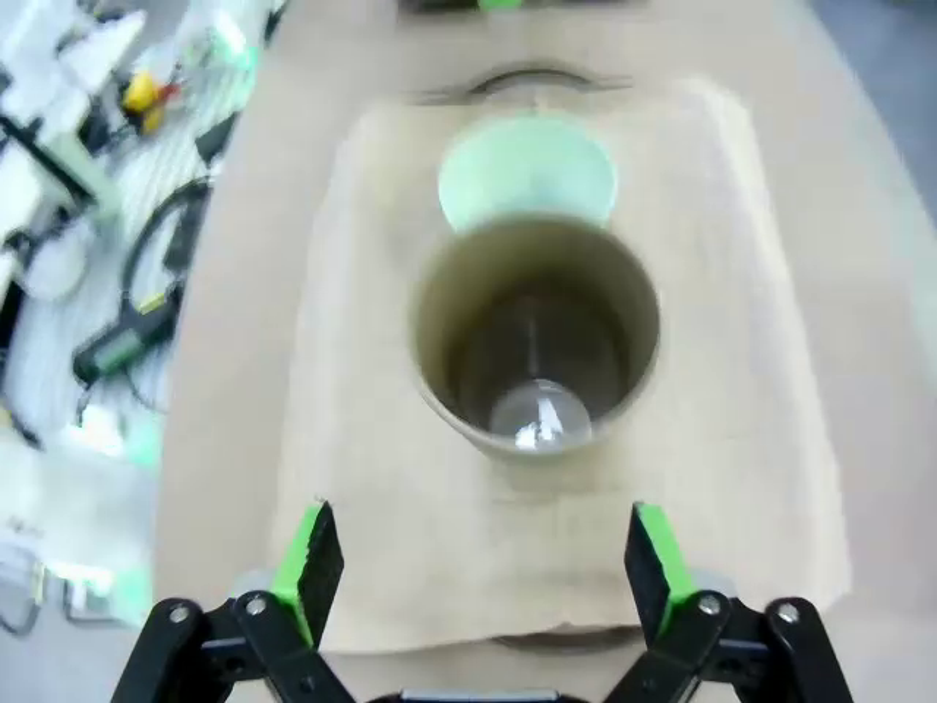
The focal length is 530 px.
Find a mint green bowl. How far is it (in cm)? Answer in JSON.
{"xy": [527, 172], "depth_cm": 34.6}
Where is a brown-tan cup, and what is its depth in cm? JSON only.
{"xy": [533, 337], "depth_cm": 26.6}
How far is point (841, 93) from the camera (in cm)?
39.4
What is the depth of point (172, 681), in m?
0.068
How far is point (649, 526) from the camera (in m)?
0.120
